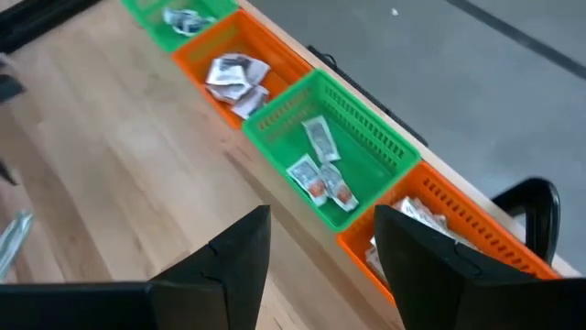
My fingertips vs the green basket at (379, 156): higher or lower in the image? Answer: Lower.
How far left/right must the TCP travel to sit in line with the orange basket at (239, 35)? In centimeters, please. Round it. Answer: 9 cm to the left.
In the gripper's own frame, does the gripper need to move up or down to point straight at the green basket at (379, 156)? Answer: Down.
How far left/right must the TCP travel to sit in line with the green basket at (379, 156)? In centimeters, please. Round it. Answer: 8 cm to the right.
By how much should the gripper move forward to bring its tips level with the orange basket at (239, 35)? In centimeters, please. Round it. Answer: 35 cm.
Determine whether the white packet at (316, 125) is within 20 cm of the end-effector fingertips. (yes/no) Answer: No.
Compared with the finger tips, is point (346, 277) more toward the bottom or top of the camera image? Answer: Bottom.
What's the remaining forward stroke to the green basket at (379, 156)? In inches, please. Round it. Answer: 9 in.
